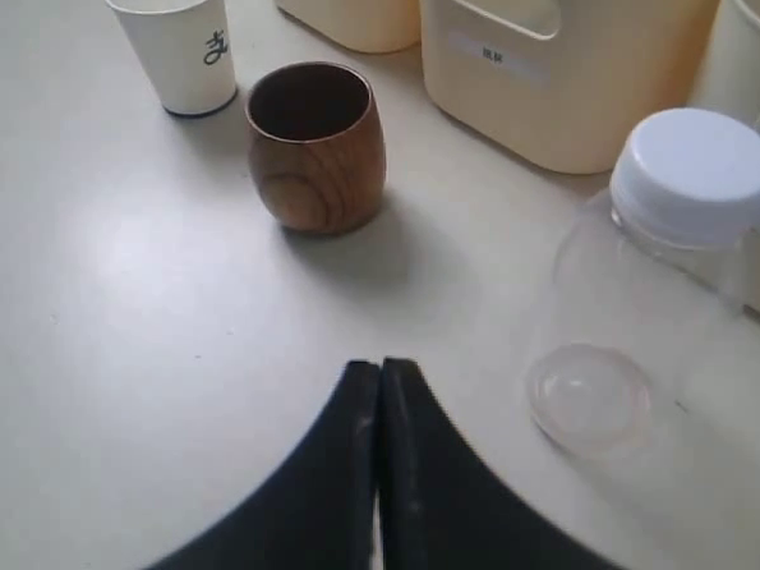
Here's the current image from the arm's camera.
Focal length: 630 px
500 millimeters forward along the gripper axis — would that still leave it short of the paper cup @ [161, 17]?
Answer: no
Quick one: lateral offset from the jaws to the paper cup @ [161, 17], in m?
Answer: For the paper cup @ [161, 17]: 0.126 meters left.
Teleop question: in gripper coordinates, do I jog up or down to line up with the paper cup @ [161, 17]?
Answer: Shift up.
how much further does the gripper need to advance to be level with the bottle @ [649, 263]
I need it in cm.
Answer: I'd say 7.2 centimeters.
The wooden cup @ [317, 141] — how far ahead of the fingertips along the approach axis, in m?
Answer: Around 0.193 meters to go.
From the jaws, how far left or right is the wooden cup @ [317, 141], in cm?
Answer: Estimate: 2.9 centimeters left.
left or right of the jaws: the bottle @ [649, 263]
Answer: The answer is right.
